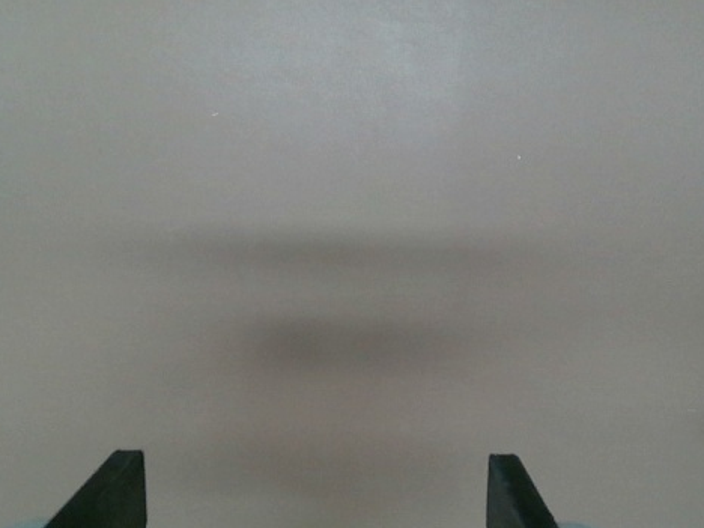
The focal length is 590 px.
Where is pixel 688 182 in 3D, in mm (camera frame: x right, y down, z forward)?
(307, -74, 525)

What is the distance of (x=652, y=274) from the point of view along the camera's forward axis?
0.54 metres

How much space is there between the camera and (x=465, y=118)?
51.4 centimetres

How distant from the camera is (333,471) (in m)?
0.59

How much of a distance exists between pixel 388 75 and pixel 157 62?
203 mm

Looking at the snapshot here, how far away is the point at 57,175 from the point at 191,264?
14.4cm

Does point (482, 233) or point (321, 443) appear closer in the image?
point (482, 233)

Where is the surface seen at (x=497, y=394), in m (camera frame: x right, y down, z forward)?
(0.142, 0.127, 0.571)

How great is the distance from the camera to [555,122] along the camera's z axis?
514 millimetres

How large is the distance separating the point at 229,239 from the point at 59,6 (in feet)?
0.81

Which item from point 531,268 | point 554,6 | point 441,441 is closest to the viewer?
point 554,6

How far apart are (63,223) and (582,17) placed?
0.50m

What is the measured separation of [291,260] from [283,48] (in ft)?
0.62

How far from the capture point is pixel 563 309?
55.2 centimetres

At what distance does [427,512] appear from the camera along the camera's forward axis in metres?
0.60

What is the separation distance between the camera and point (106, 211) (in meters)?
0.53

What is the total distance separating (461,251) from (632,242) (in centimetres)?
16.0

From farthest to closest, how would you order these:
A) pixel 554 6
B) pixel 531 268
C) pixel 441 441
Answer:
pixel 441 441 → pixel 531 268 → pixel 554 6

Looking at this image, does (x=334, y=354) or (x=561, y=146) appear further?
(x=334, y=354)

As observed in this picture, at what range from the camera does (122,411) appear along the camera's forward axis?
57.8cm

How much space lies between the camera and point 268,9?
0.49 meters

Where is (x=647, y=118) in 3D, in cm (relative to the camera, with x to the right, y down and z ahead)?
(26.4, -13.0, 51.2)

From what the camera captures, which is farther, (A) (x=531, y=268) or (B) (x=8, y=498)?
(B) (x=8, y=498)
